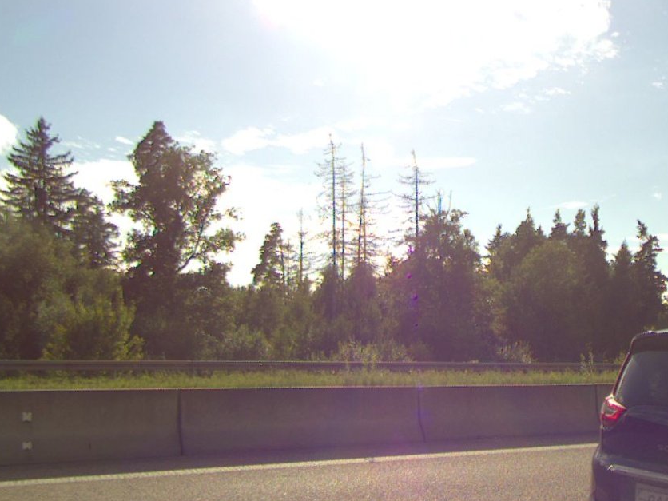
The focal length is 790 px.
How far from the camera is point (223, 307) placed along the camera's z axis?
232 ft

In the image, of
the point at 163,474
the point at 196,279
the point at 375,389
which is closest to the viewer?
the point at 163,474

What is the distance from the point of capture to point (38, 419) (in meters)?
9.39

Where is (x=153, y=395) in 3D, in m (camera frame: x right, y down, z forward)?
(-2.24, 1.75, 9.96)

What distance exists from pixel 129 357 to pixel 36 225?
4704 centimetres

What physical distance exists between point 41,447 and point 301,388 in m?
3.30

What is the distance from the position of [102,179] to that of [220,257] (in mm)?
11582

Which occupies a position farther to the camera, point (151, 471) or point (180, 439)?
point (180, 439)

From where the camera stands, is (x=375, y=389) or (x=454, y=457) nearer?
(x=454, y=457)

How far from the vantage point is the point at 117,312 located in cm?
3378

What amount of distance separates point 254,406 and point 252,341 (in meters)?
53.5

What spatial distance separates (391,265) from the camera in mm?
79481

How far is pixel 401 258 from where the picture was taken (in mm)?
80104

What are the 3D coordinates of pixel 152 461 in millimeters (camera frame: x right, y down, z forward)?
(-2059, 2315, 9039)

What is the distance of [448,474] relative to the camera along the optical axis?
2.56 m

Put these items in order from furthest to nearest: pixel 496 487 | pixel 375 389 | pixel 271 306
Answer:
1. pixel 271 306
2. pixel 375 389
3. pixel 496 487

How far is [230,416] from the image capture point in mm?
10313

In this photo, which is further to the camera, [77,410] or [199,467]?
[77,410]

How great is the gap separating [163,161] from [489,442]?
71.9 metres

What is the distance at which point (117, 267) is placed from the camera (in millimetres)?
72281

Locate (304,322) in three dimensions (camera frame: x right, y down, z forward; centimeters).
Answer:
(-245, 584, 6602)

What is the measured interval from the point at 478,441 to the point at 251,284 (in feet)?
258

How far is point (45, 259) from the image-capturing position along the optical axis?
213 feet
